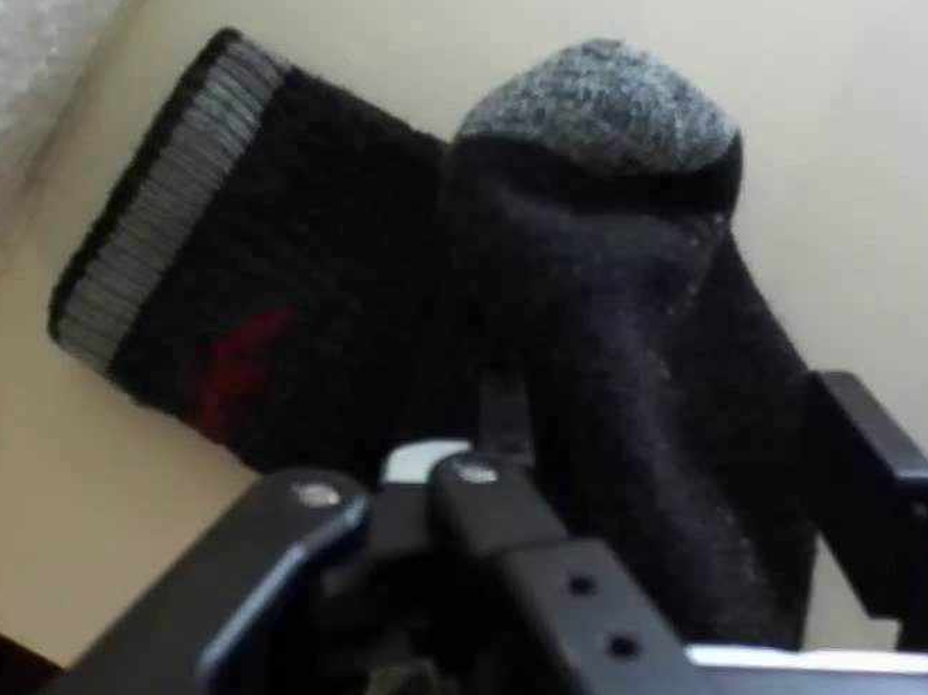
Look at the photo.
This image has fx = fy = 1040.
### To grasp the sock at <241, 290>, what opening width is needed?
6.8 cm.

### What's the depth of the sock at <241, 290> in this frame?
20.5 cm.

